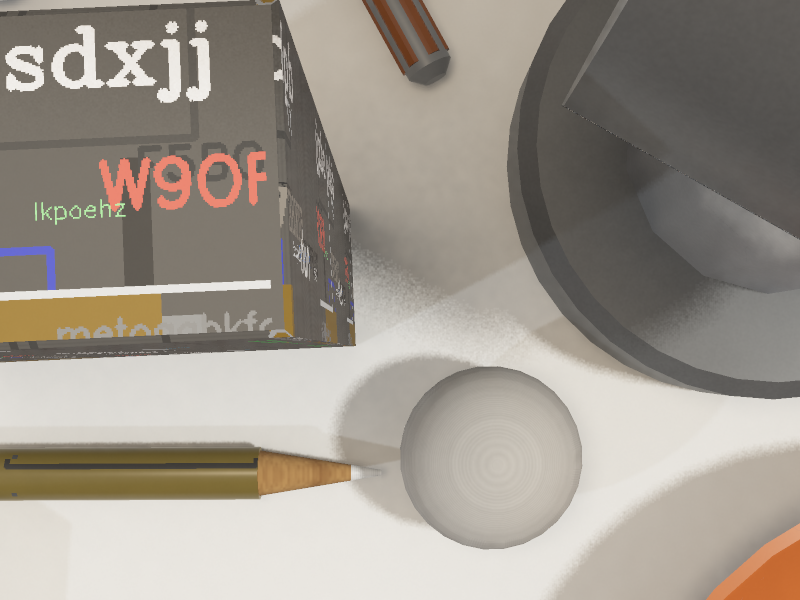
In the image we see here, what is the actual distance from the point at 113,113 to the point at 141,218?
0.011 m

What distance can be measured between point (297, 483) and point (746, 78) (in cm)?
18.5

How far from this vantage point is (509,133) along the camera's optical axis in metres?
0.303

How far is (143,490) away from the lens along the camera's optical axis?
29.2 centimetres

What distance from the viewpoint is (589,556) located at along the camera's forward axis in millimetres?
303

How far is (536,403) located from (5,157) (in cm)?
16.5

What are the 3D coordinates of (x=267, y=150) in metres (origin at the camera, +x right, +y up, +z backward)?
(-0.014, 0.016, -0.126)

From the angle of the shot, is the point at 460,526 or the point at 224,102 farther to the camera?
the point at 460,526

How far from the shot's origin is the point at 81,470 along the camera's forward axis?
0.955 feet

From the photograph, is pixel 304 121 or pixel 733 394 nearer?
pixel 304 121

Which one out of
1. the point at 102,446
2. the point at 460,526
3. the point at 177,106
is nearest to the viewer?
the point at 177,106

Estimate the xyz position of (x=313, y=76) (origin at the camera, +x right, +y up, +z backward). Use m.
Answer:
(-0.022, 0.057, -0.308)

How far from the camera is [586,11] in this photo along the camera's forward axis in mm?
274

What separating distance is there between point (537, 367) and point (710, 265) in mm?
61

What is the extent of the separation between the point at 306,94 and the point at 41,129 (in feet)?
0.151

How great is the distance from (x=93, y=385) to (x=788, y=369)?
16.9cm

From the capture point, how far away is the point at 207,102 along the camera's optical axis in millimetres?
126

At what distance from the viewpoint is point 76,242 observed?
0.125 meters

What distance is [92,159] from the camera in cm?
12.6

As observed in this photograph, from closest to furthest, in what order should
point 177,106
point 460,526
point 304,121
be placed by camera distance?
point 177,106, point 304,121, point 460,526

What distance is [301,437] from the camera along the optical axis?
30.4 cm

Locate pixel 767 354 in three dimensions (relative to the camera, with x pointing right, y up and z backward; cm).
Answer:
(8.3, -1.2, -27.0)
